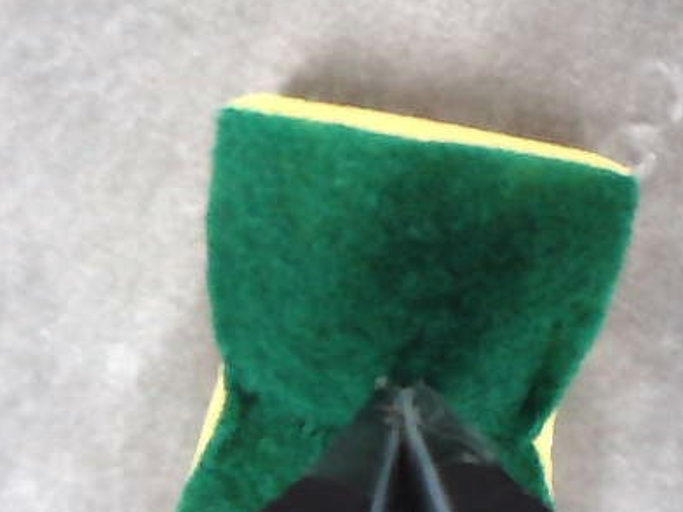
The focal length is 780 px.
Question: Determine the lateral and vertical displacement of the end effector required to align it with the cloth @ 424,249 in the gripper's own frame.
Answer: 0.4cm to the right, then 2.6cm up

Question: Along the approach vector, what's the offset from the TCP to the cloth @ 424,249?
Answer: 0.8cm

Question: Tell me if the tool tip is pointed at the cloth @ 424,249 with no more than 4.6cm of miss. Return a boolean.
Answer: true

